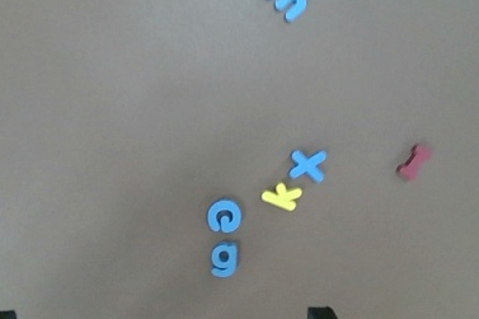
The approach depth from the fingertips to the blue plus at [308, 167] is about twenty-nine centimetres.
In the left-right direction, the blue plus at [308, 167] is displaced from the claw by twelve centimetres to the right.
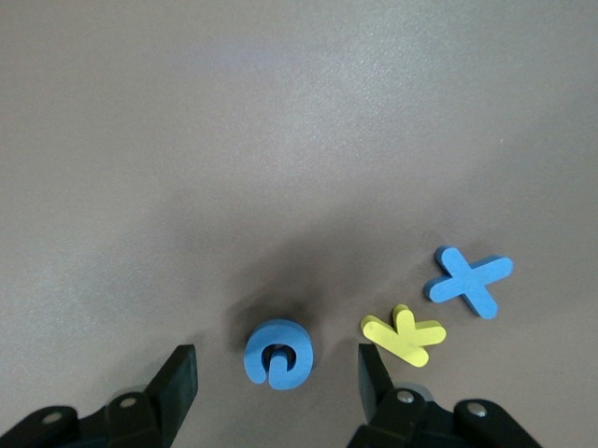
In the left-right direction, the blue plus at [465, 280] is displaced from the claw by eight centimetres to the right.
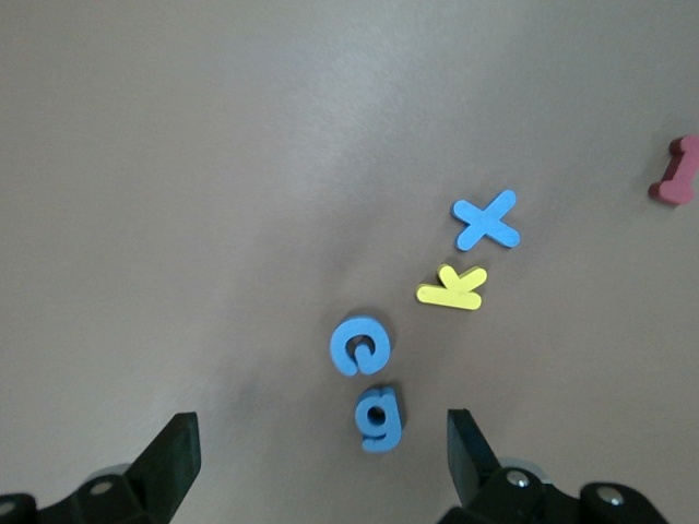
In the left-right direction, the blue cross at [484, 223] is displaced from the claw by eight centimetres to the right.
